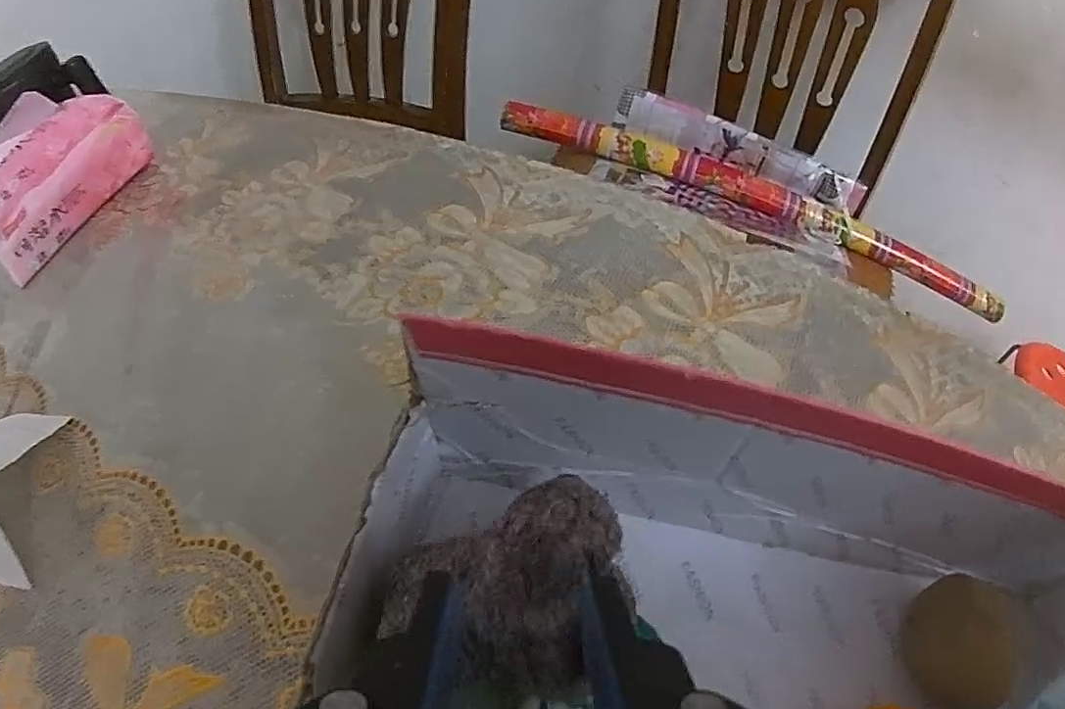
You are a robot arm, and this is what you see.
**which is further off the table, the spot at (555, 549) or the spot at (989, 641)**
spot at (555, 549)

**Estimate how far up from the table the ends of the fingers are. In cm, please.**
7.6

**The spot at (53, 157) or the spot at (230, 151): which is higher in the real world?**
spot at (53, 157)

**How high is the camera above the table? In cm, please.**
20.6

